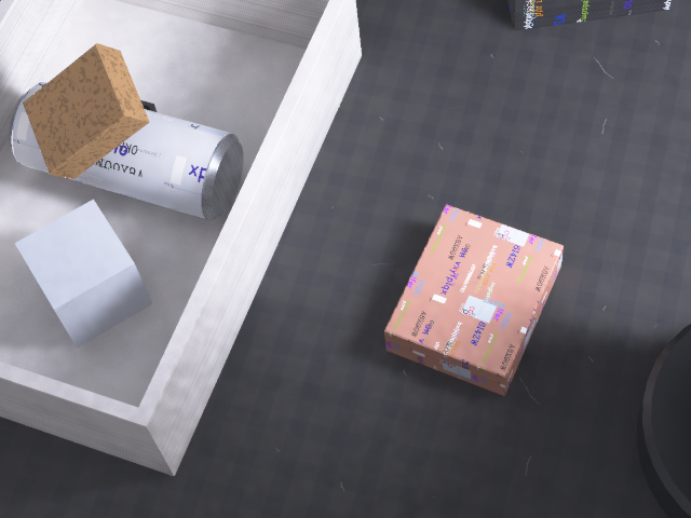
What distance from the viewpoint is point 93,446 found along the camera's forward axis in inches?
29.65

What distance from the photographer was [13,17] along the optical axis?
2.706 feet

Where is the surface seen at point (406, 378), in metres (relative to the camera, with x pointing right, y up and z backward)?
(0.034, -0.067, -0.763)

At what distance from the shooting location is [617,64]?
2.802 feet

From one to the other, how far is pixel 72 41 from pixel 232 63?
110 millimetres

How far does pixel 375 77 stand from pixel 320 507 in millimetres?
285

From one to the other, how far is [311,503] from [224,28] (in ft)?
1.079

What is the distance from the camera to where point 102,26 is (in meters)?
0.897

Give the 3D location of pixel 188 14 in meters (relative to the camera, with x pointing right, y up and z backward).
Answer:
(-0.103, 0.161, -0.889)

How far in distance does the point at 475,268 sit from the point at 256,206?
0.419ft

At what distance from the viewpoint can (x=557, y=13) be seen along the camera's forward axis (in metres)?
0.861

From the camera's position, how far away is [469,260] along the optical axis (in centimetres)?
76.5

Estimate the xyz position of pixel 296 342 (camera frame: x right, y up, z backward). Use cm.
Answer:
(-2.8, -4.8, -77.9)

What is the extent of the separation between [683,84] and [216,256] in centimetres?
32.2

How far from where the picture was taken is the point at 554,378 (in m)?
0.756

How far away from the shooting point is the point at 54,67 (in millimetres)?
884

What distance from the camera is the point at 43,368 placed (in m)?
0.780
